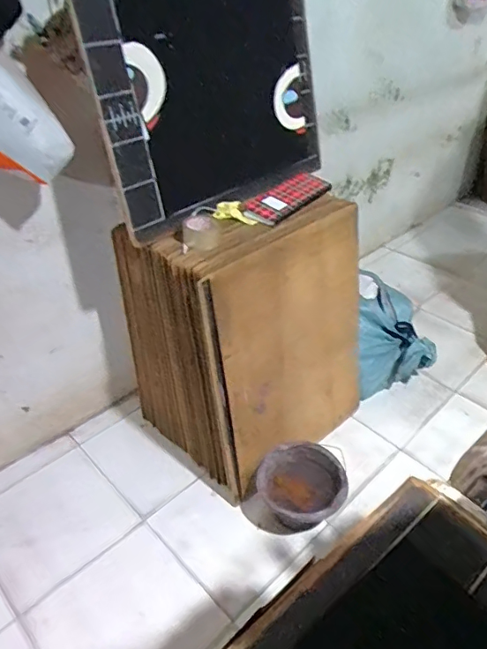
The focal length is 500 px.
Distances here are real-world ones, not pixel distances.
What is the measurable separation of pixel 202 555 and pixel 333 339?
30.42 inches

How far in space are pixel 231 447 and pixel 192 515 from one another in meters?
0.269

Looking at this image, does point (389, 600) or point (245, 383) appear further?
point (245, 383)

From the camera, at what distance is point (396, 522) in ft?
2.313

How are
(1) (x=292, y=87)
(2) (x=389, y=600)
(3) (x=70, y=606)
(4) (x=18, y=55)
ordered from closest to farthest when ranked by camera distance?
(2) (x=389, y=600), (4) (x=18, y=55), (3) (x=70, y=606), (1) (x=292, y=87)

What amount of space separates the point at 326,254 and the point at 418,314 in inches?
40.52

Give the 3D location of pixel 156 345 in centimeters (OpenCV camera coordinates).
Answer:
(-26.2, 6.2, 150.6)

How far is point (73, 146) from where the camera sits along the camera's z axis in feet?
3.716

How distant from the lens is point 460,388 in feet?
6.657

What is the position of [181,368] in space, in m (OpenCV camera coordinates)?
(-0.188, 0.132, 1.516)

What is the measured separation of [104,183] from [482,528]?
1145 millimetres

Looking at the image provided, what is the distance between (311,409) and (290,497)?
1.013 ft

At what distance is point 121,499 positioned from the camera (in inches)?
64.11

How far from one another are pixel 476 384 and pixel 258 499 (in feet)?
3.420

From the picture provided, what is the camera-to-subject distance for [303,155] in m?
1.633

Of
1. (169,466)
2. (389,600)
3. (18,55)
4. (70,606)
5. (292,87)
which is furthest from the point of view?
(169,466)

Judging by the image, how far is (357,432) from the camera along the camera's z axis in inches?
69.67

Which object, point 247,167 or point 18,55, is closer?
point 18,55

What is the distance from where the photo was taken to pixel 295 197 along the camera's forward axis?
4.759 ft

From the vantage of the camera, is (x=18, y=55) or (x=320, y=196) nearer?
(x=18, y=55)

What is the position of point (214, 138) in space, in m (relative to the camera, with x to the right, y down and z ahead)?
(-0.082, -0.530, 1.427)

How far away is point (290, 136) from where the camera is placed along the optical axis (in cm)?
159.6

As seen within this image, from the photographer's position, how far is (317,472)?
153.2 cm
